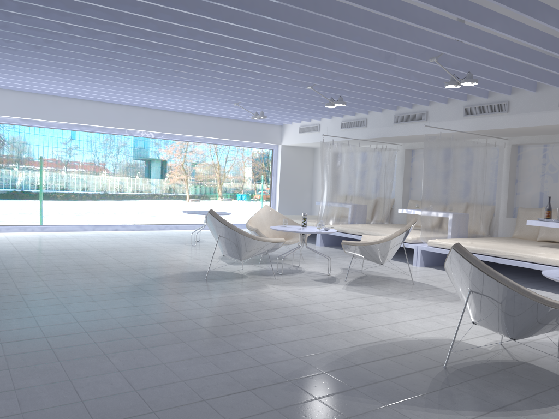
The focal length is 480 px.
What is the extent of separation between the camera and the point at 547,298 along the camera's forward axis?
8.59ft

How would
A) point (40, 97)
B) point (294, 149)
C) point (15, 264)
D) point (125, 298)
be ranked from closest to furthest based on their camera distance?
point (125, 298), point (15, 264), point (40, 97), point (294, 149)

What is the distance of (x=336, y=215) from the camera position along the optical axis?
8792 mm

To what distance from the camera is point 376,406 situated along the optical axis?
236 cm

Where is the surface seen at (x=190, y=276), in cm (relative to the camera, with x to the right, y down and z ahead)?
(-98, 74, 531)

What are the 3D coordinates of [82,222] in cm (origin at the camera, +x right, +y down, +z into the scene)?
(-437, 28, 1072)

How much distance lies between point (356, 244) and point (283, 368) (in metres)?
2.71

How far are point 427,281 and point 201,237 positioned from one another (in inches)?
186

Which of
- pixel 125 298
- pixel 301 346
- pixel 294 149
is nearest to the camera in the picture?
pixel 301 346

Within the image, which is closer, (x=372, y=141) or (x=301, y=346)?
(x=301, y=346)

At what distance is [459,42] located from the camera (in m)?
4.95

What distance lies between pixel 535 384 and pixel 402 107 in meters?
6.33

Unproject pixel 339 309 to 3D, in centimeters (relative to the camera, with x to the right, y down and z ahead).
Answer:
(52, 87, 421)

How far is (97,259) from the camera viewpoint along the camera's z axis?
6113mm

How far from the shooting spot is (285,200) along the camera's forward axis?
11.6 m

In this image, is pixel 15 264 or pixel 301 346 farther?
pixel 15 264

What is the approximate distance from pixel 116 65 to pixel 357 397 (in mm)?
5209

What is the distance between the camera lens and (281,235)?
699 cm

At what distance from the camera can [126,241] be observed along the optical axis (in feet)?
26.4

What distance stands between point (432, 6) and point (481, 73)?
96.9 inches

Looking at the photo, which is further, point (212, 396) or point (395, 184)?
point (395, 184)

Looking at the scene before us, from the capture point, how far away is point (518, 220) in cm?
756

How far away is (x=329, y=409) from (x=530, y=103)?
5796 mm
